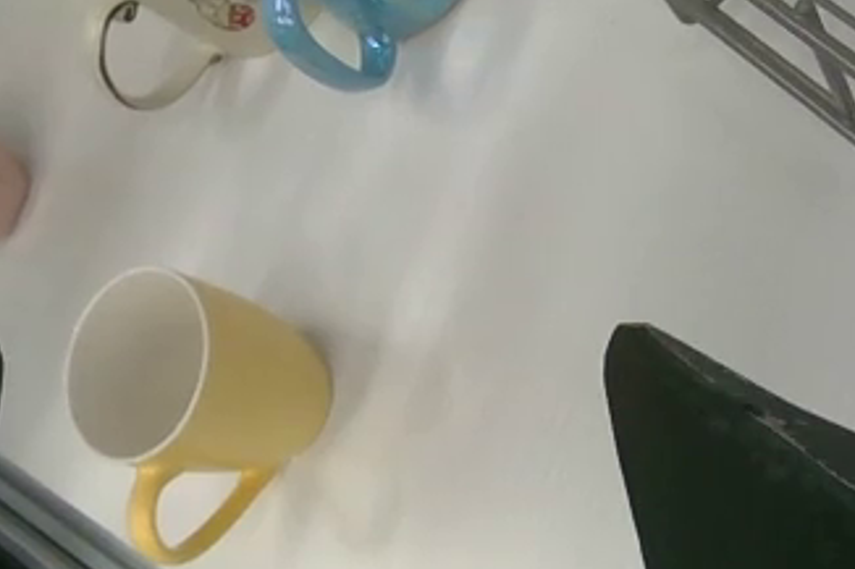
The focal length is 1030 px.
> If I tell the robot to shift its gripper leftward in the camera frame, will that help it reach the yellow mug at pixel column 148, row 389?
Yes
> If the camera wanted to lean toward the yellow mug at pixel column 148, row 389, which way would it lean, right or left?
Left
